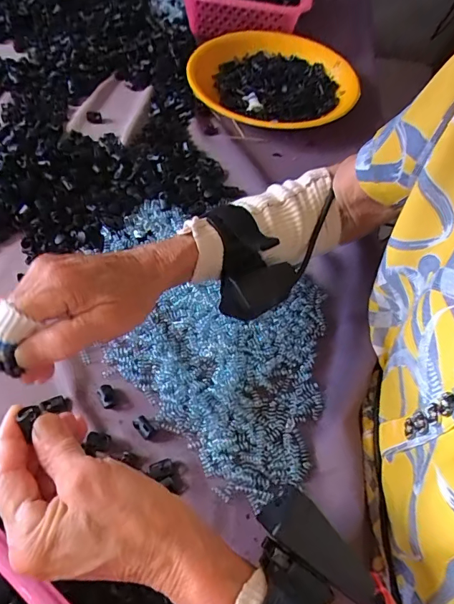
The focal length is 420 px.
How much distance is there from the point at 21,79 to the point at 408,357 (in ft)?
2.10

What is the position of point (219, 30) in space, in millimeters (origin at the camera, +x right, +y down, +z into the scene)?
(-12, -448, 701)

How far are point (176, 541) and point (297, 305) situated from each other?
0.27 metres

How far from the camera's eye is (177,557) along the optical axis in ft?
0.66

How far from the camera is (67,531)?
19.6cm

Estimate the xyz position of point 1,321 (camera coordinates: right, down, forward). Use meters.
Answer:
(-0.124, 0.011, 0.231)

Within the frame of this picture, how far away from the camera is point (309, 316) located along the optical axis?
42.7 centimetres

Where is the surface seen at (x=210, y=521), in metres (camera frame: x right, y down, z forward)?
(-0.013, 0.170, 0.324)

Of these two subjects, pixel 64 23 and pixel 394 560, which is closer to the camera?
pixel 394 560

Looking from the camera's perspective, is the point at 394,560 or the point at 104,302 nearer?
the point at 104,302

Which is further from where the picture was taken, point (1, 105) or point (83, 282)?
point (1, 105)

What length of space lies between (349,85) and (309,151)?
14.8cm

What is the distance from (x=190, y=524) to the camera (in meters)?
0.21

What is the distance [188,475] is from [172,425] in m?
0.04

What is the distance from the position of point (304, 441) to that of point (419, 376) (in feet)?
0.38

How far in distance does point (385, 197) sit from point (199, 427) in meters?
0.24

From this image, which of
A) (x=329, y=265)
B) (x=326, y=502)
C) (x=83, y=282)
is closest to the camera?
(x=83, y=282)

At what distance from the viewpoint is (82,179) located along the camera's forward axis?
1.646 feet

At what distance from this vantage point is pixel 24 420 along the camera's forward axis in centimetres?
23.6

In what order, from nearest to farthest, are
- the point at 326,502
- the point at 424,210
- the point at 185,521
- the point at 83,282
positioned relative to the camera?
the point at 185,521 → the point at 83,282 → the point at 424,210 → the point at 326,502

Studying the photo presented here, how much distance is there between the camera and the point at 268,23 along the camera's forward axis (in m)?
0.69

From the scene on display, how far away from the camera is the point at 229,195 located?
520 millimetres

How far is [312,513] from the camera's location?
0.24 metres
